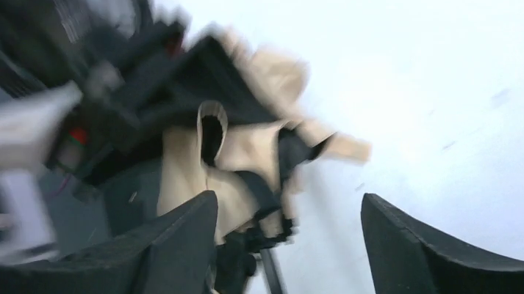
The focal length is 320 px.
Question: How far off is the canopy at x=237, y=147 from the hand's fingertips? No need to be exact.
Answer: 0.05 m

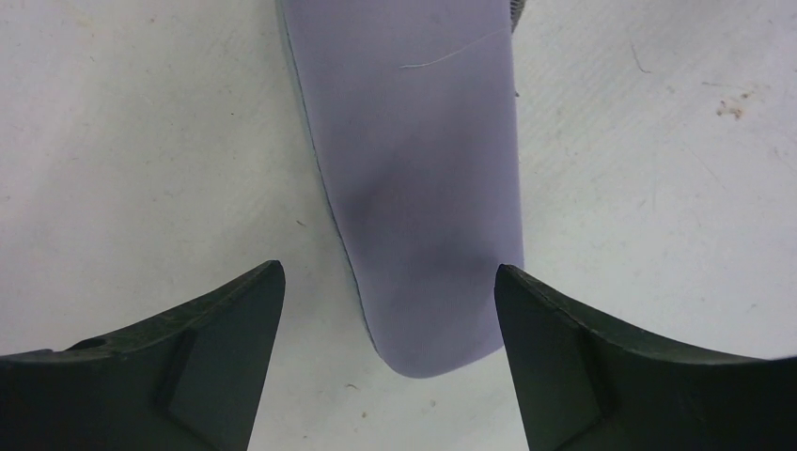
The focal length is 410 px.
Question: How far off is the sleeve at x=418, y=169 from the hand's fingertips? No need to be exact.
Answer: 0.05 m

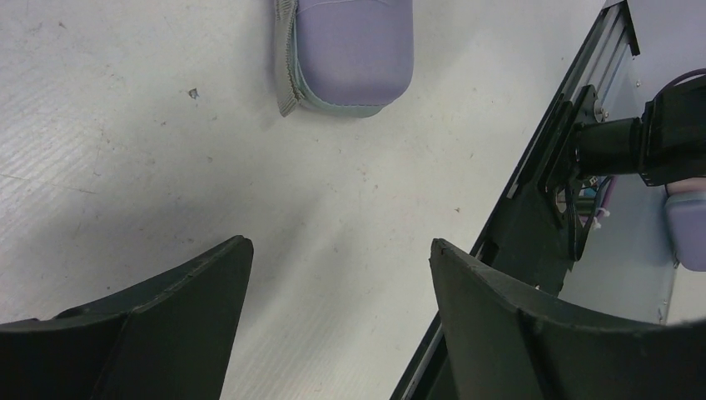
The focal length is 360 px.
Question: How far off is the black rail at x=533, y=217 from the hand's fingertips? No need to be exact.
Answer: 0.29 m

